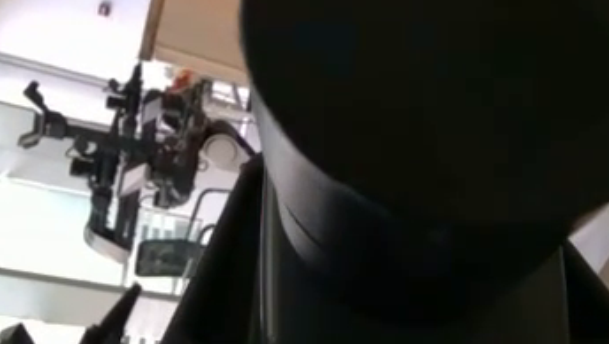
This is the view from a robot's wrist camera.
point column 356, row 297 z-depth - 0.07 meters
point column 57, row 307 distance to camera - 2.67 meters
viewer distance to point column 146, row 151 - 1.67 meters
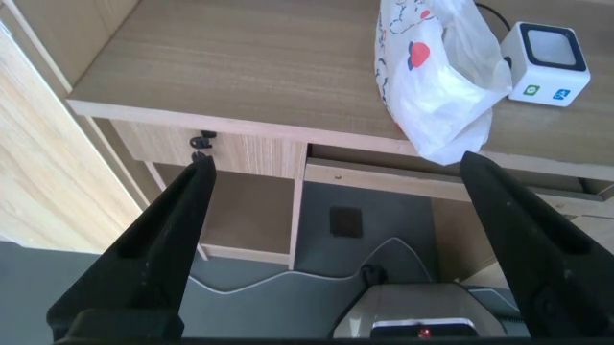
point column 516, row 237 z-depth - 0.09 meters
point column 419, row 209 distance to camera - 1.15 meters
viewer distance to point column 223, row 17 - 0.53 meters
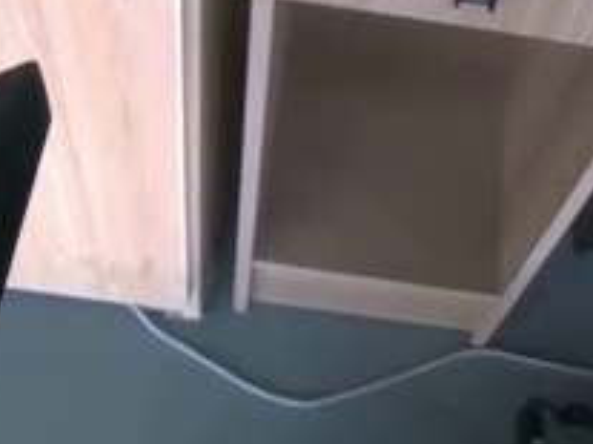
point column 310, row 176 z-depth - 1.01 meters
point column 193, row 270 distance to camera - 0.91 meters
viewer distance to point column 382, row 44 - 1.09 meters
